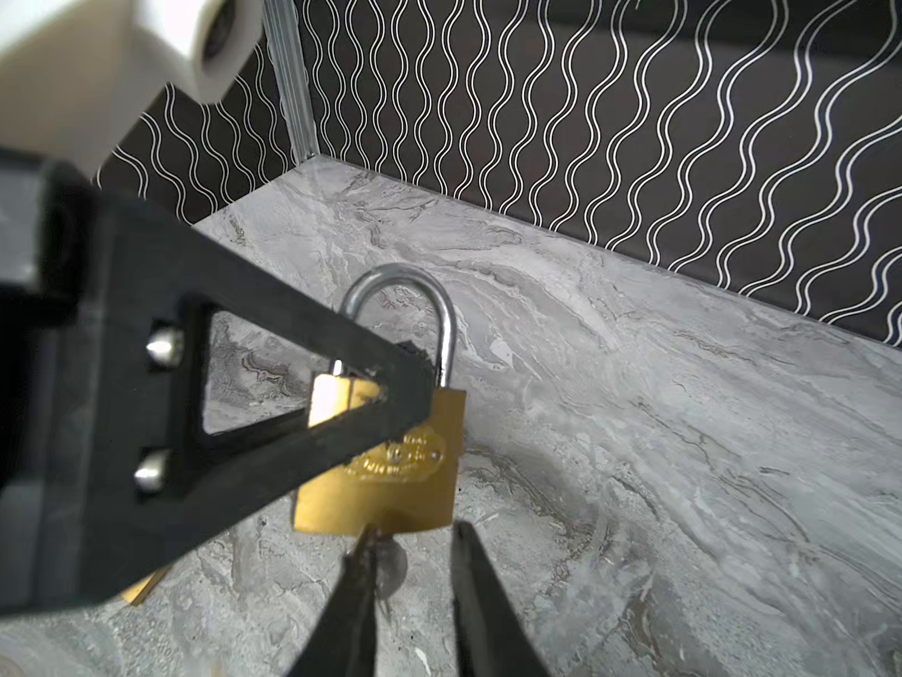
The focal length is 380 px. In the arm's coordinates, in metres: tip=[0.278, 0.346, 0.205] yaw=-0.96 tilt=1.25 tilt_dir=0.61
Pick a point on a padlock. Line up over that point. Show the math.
Padlock: pixel (391, 468)
Going straight down, the gripper lands at: (413, 657)
Error right in the picture ≈ -0.005 m
Error up in the picture ≈ 0.018 m
Picture right, in the arm's axes = (cos(yaw), sin(yaw)) = (cos(-0.96), sin(-0.96)) = (0.574, -0.819)
Picture up, in the arm's axes = (-sin(yaw), cos(yaw)) = (0.819, 0.574)
Move = error right · picture right + error up · picture up = -0.005 · (0.574, -0.819) + 0.018 · (0.819, 0.574) = (0.012, 0.014) m
Goal = tip + move = (0.278, 0.346) + (0.012, 0.014) = (0.290, 0.360) m
Length of the move = √(0.012² + 0.014²) = 0.018 m
Lined up already (within 0.02 m)? 0.018 < 0.02, so yes
